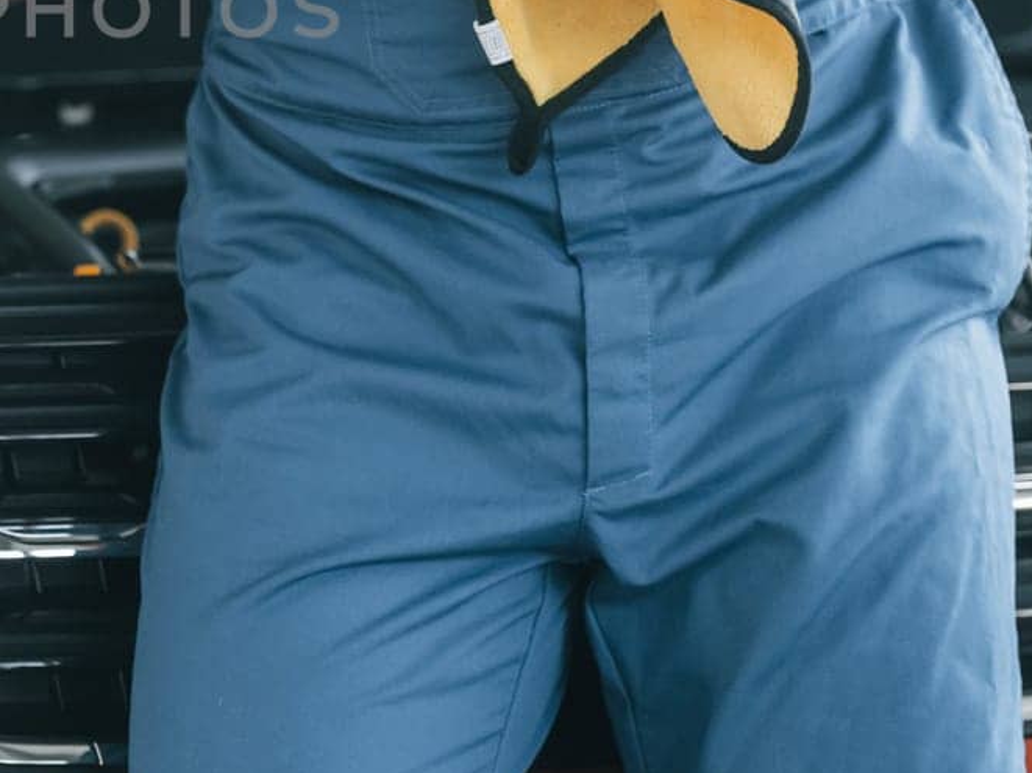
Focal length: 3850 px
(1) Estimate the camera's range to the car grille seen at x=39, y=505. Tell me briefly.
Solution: 7.4 ft.
